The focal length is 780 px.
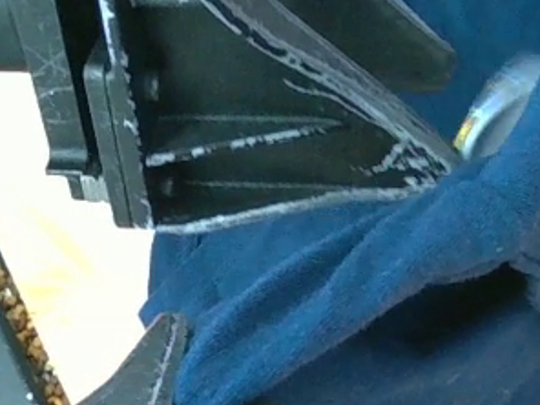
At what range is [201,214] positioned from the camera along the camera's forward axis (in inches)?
7.89

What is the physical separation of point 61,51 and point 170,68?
2.5 cm

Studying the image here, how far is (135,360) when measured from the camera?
4.61 inches

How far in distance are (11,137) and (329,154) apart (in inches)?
12.32

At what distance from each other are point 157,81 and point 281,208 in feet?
0.151

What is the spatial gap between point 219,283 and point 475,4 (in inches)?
5.61

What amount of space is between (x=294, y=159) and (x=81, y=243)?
0.725 feet

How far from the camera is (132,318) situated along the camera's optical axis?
1.165ft

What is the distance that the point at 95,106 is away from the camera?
174 mm

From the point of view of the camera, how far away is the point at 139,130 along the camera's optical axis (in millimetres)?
179

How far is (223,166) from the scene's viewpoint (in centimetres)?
19.9

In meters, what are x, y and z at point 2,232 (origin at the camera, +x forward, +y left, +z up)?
(0.434, 0.151, -0.017)

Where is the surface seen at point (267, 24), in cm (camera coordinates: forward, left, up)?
(16.7, 0.1, 3.7)

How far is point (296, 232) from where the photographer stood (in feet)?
0.987

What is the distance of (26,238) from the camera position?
42.0cm

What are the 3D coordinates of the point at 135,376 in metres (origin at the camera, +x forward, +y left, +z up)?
(0.108, 0.019, -0.025)

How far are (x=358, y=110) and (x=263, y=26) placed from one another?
1.32 inches

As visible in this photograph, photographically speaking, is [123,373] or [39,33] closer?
[123,373]

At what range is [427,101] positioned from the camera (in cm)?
28.8
